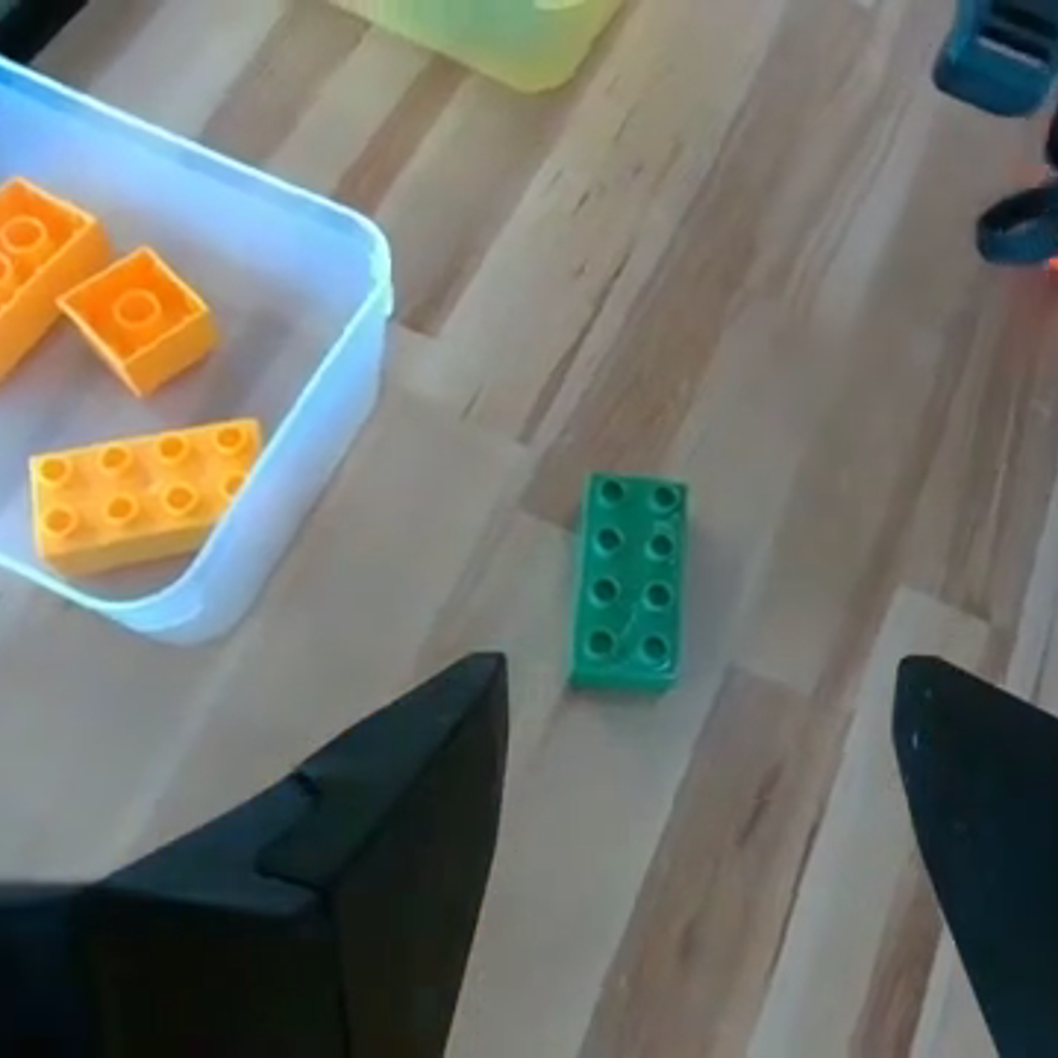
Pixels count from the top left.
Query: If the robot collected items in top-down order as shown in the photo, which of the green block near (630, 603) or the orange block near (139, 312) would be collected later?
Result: the green block
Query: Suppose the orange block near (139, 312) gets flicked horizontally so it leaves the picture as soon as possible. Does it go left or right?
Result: left
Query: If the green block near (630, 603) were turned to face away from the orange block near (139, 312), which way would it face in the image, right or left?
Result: right
